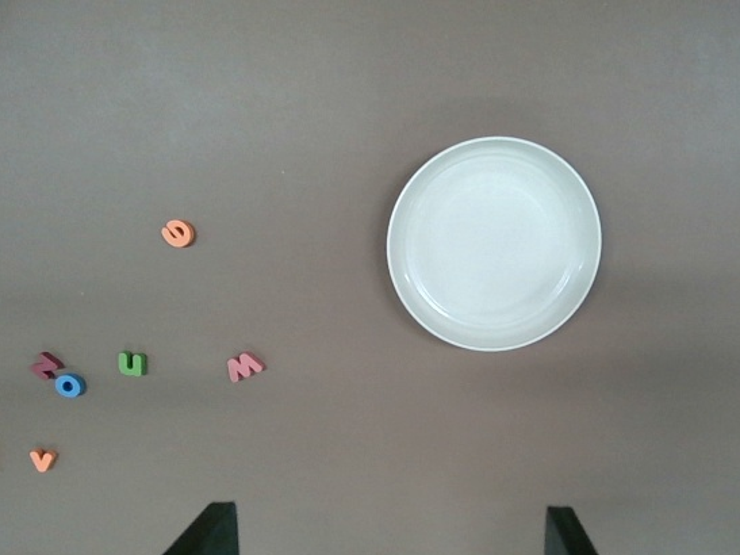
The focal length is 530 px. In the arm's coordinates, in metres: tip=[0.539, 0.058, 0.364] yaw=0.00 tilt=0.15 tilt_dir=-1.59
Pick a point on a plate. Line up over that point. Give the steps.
Plate: pixel (495, 242)
Going straight down, the gripper lands at: (416, 294)
Error right in the picture ≈ 0.076 m
Error up in the picture ≈ 0.047 m
Picture right, in the arm's axes = (cos(yaw), sin(yaw)) = (cos(0.00), sin(0.00)) = (1.000, 0.000)
Picture up, in the arm's axes = (-sin(yaw), cos(yaw)) = (0.000, 1.000)
Move = error right × picture right + error up × picture up = 0.076 × (1.000, 0.000) + 0.047 × (0.000, 1.000) = (0.076, 0.047) m
Target = tip + move = (0.539, 0.058) + (0.076, 0.047) = (0.615, 0.105) m
Length of the move = √(0.076² + 0.047²) = 0.089 m
Lined up before moving (within 0.02 m)? 0.089 ≥ 0.02, so no
